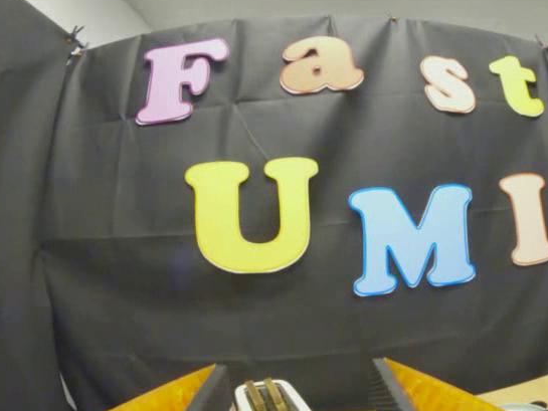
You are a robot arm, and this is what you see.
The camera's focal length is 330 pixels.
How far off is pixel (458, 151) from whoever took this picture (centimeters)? 86.8 centimeters
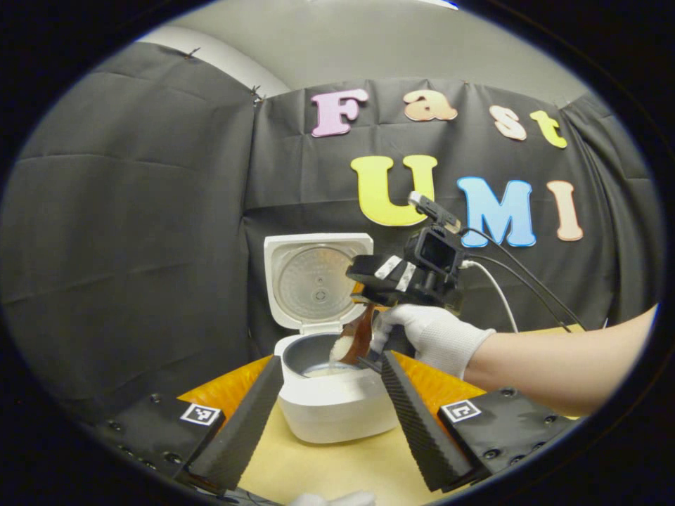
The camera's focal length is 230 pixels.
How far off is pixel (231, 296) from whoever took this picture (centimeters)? 92.1 centimeters
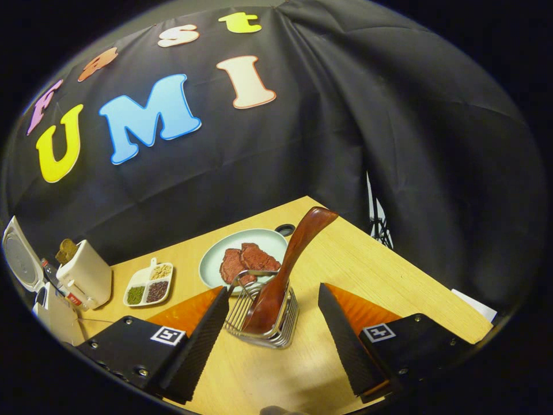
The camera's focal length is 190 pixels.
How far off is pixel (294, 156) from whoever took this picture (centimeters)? 67.1 centimeters
